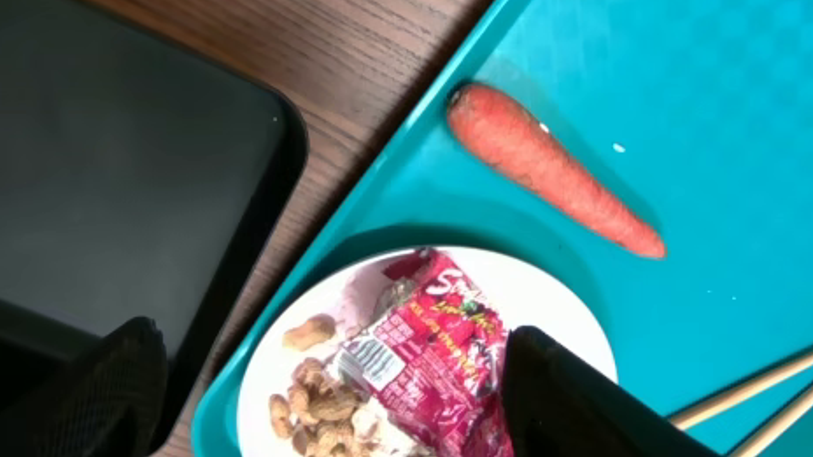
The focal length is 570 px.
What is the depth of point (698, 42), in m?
0.25
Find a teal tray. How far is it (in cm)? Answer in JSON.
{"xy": [706, 74], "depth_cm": 25.8}
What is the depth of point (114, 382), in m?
0.07
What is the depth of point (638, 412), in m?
0.06
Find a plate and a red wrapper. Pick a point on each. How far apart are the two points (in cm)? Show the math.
Plate: pixel (531, 300), depth: about 26.6 cm
Red wrapper: pixel (426, 356), depth: about 26.8 cm
Offset across the image: about 5.6 cm
Depth offset = 26.8 - 26.6 = 0.2 cm
Straight-line distance = sqrt(offset across the image^2 + depth offset^2) = sqrt(5.6^2 + 0.2^2) = 5.6 cm
